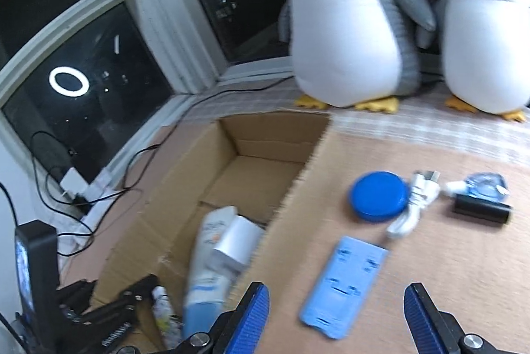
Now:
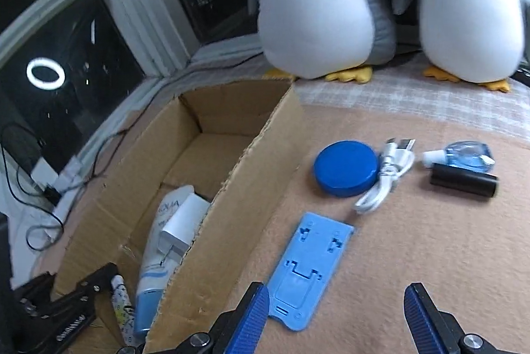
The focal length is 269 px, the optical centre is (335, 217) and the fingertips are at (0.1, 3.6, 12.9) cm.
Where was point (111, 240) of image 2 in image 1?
[152, 253]
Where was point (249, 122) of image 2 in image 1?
[287, 150]
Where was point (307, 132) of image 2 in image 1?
[341, 161]
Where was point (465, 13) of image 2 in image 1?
[484, 48]
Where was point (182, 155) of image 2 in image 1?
[221, 176]
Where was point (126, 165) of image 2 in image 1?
[168, 184]
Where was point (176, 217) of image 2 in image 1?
[227, 237]
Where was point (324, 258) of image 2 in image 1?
[360, 276]
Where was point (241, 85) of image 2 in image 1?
[281, 115]
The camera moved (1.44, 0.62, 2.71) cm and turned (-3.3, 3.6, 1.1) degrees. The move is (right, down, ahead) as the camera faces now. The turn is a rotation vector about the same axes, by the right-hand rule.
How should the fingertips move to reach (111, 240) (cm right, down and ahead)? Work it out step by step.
Match in image 1: (152, 253)
Lens distortion: too large to triangulate
Depth by eye ≈ 20.2 cm
Right of the camera ≈ -22.9 cm
Down from the camera ≈ 2.3 cm
Offset = (right, down, depth) - fingertips = (-22.9, 2.3, 20.2) - (0.1, 3.6, 12.9) = (-23.0, -1.3, 7.3) cm
Between the fingers? no
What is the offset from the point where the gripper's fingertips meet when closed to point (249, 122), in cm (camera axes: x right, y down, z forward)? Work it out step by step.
Match in image 1: (287, 150)
Lens distortion: too large to triangulate
Depth by eye ≈ 24.5 cm
Right of the camera ≈ -8.6 cm
Down from the camera ≈ -9.4 cm
Offset = (right, down, depth) - fingertips = (-8.6, -9.4, 24.5) - (0.1, 3.6, 12.9) = (-8.7, -13.0, 11.6) cm
Between the fingers? no
